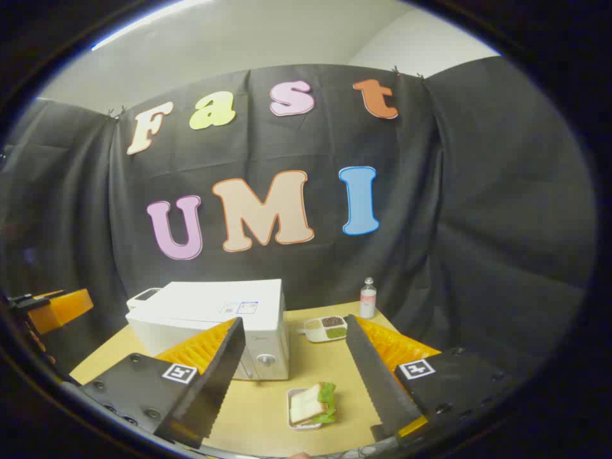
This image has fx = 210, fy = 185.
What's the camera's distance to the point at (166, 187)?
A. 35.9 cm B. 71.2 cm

B

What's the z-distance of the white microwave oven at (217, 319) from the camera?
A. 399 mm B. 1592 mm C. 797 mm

A

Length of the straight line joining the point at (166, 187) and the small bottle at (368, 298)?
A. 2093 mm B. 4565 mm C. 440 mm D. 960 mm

D

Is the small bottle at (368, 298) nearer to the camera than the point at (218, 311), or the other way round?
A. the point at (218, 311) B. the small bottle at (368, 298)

A

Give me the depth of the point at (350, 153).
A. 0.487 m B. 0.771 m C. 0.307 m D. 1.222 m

B

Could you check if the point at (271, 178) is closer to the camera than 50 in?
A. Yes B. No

A

